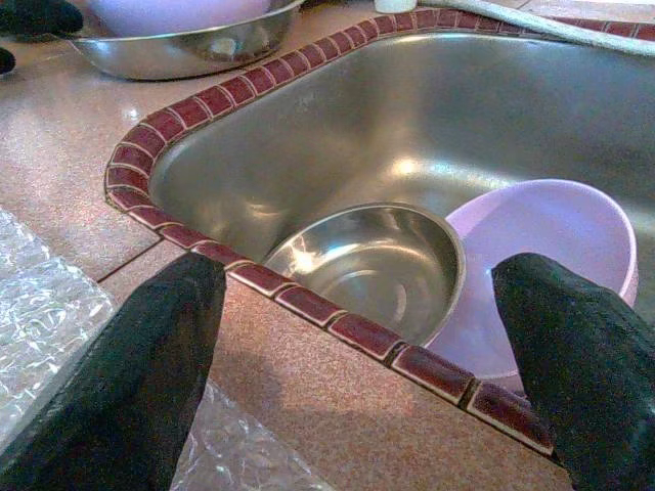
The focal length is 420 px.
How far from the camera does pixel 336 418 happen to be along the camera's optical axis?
0.094m

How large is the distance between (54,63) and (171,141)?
178 millimetres

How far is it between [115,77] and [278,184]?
0.443 feet

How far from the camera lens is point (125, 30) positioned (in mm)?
274

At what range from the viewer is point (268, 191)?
1.003ft

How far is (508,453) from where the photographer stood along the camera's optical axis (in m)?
0.084

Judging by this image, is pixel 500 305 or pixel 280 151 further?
pixel 280 151

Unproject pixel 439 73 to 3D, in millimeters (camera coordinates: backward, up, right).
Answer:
(-362, 148, 100)

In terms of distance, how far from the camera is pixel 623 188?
1.091 feet

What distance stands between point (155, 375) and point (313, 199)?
0.975 feet

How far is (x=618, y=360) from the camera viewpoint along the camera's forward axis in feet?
0.203

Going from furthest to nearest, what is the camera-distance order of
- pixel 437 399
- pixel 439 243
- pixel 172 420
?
pixel 439 243 → pixel 437 399 → pixel 172 420

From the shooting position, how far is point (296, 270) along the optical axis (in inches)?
12.34

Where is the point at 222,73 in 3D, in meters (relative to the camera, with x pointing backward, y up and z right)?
(-0.281, 0.115, -0.071)

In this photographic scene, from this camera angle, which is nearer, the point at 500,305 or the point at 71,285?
the point at 500,305

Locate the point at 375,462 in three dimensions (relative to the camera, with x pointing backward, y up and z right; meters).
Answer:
(-0.086, -0.047, 0.010)

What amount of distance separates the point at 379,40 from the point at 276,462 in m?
0.344

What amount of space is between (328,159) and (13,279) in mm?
255

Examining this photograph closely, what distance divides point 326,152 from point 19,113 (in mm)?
214

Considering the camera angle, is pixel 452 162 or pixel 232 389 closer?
pixel 232 389

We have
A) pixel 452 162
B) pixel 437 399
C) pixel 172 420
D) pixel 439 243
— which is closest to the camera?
pixel 172 420

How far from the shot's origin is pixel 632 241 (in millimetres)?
204

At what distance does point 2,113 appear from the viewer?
258mm
